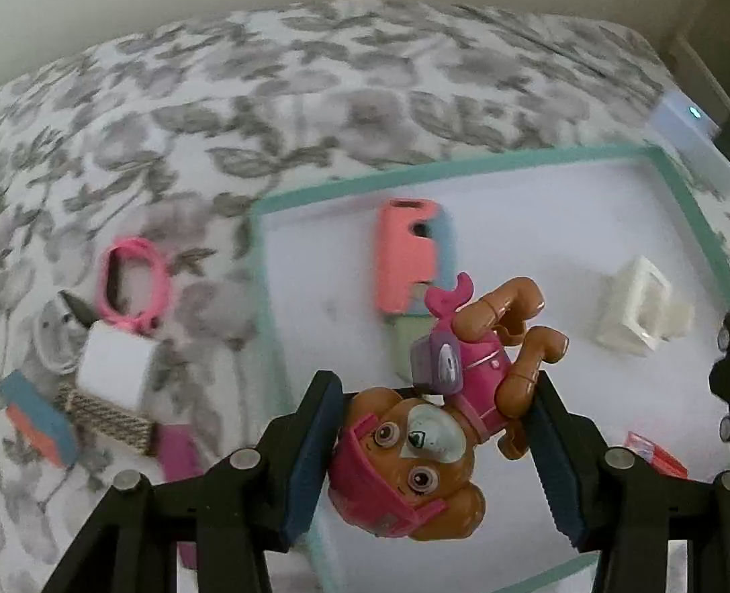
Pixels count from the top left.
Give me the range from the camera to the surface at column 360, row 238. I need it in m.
It's roughly 0.244 m from the lens.
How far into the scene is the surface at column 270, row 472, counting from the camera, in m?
The camera is 0.079 m from the surface at column 270, row 472.
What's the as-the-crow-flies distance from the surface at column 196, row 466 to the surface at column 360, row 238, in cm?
Close to 16.2 cm.
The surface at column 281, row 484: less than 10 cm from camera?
yes
